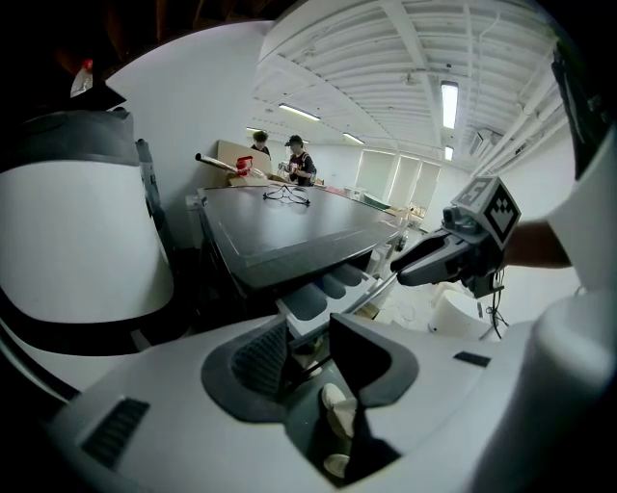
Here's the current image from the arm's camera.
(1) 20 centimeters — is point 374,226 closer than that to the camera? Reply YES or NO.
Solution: NO
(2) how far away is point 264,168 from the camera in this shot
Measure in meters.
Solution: 1.352 meters
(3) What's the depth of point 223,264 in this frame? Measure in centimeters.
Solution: 15.4 centimeters
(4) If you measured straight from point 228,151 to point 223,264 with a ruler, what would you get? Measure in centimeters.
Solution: 141.7 centimeters
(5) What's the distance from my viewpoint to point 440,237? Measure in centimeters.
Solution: 18.7 centimeters
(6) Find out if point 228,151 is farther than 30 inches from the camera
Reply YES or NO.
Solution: YES
